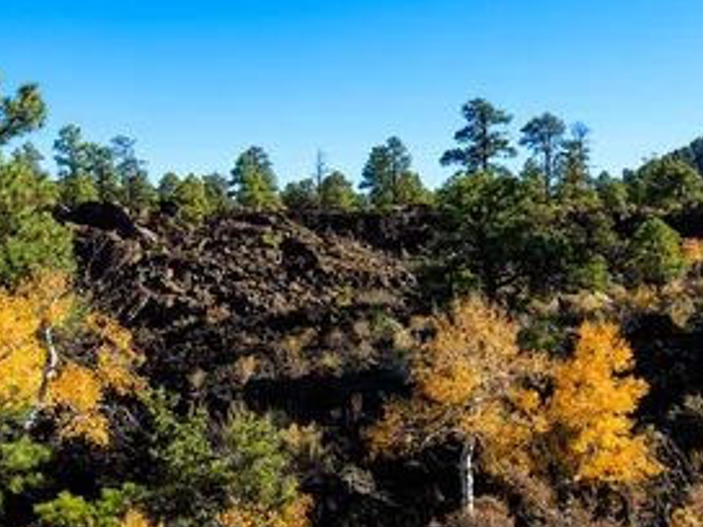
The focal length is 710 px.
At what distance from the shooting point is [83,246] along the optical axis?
134ft

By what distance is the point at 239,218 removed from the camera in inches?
1946

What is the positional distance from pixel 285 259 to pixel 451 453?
22.6m

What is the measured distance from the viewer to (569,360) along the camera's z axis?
78.0ft

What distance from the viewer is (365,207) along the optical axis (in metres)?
58.2

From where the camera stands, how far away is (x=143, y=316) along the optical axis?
119ft

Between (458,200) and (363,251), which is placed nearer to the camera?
(458,200)

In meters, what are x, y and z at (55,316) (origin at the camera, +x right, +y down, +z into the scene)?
(-5.93, 1.05, 13.65)

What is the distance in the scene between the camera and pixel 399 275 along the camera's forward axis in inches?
1787

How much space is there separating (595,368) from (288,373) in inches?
494

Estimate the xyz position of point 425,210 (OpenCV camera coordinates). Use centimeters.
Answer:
(542, -436, 5624)

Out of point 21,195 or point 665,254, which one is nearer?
point 21,195

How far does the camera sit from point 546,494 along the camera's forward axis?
18835 mm

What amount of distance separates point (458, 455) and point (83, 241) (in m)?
27.2

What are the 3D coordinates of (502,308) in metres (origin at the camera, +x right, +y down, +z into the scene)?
(4.96, 1.38, 25.60)

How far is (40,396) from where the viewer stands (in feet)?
42.8

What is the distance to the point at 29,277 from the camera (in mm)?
18340

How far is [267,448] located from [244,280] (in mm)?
23184

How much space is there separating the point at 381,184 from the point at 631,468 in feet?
171

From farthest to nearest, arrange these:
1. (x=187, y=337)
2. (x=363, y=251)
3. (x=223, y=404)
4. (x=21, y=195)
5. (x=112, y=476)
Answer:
(x=363, y=251) > (x=187, y=337) > (x=223, y=404) > (x=112, y=476) > (x=21, y=195)

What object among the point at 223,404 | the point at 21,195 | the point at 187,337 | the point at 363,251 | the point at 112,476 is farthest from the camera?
the point at 363,251

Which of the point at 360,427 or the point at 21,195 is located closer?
the point at 21,195

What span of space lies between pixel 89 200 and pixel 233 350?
24.2 metres
